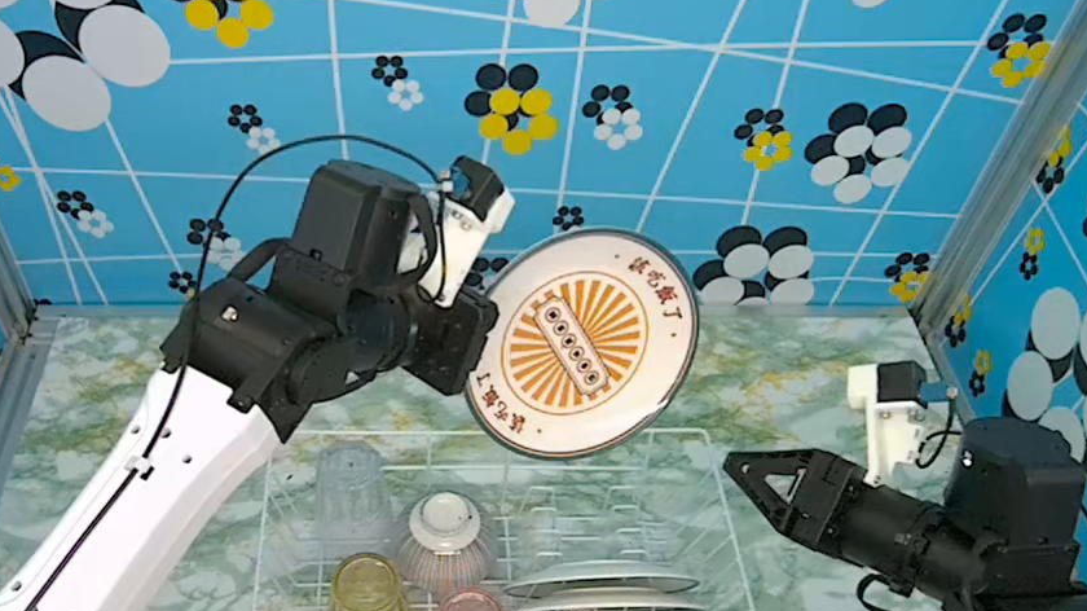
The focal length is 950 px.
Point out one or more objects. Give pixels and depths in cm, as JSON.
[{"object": "yellow drinking glass", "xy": [366, 594], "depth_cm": 93.6}]
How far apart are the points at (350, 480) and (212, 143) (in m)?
0.436
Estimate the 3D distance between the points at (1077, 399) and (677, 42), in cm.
56.1
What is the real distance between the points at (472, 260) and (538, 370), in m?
0.164
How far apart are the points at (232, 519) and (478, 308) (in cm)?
51.5
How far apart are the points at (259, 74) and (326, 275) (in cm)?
56.6
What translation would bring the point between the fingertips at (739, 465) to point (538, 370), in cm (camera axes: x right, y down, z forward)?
-15.3, -7.4, 2.4
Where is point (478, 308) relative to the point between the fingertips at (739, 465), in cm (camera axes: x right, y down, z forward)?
-21.2, -11.1, -12.2
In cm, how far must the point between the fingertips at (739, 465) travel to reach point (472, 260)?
28.1
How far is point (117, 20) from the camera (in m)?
0.961
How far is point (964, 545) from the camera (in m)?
0.601
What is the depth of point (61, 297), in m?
1.252
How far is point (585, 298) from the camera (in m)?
0.745
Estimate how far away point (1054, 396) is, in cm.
103.2
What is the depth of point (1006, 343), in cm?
109.1
